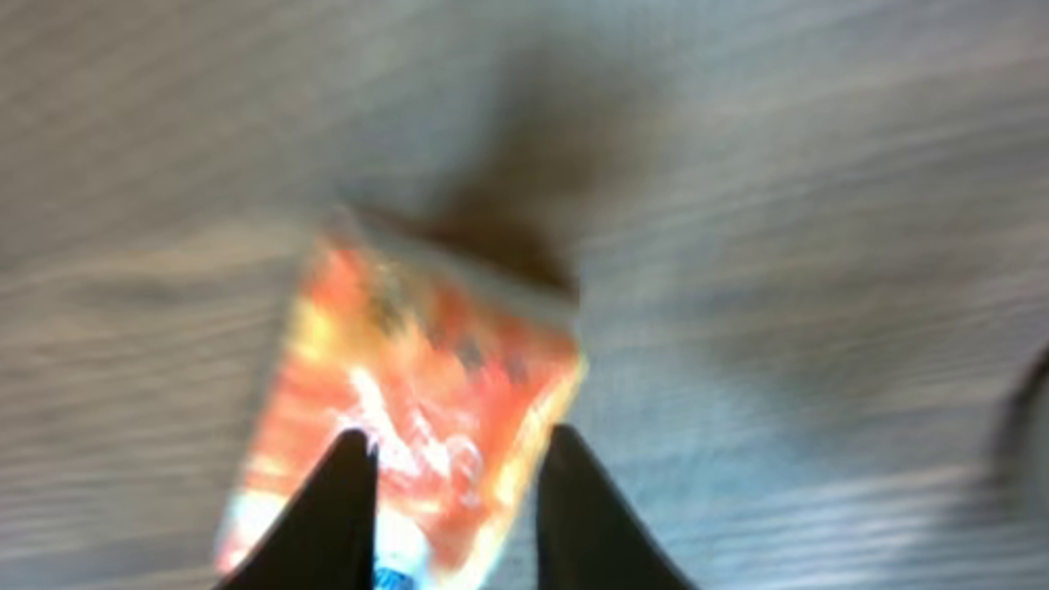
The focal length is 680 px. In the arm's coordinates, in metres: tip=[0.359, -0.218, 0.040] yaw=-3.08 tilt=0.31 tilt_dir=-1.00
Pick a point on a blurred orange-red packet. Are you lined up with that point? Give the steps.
Blurred orange-red packet: pixel (403, 403)
Where the gripper would land: (467, 386)
Gap right in the picture ≈ -0.012 m
Gap up in the picture ≈ -0.005 m
Picture right, in the arm's axes = (cos(yaw), sin(yaw)) = (cos(-3.08), sin(-3.08)) = (-0.998, -0.062)
Picture up, in the arm's axes = (-sin(yaw), cos(yaw)) = (0.062, -0.998)
Move = gap right × picture right + gap up × picture up = -0.012 × (-0.998, -0.062) + (-0.005) × (0.062, -0.998) = (0.012, 0.006) m
New position = tip + move = (0.359, -0.218) + (0.012, 0.006) = (0.371, -0.212) m
Length of the move = √(0.012² + 0.006²) = 0.013 m
Lined up (within 0.02 m)? 0.013 < 0.02, so yes
